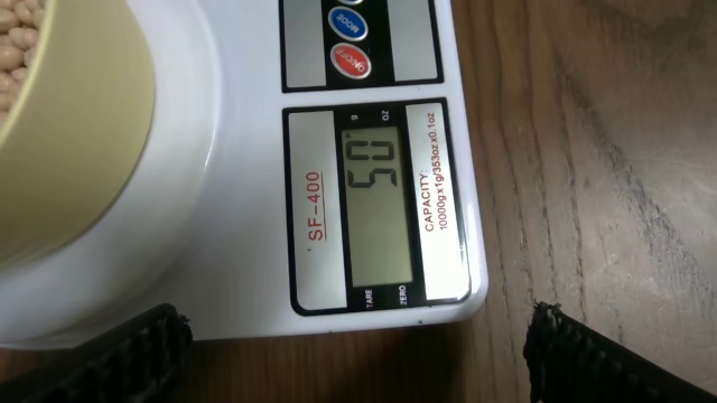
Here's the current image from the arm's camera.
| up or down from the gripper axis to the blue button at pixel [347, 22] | Up |
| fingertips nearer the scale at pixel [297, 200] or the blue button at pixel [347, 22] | The scale |
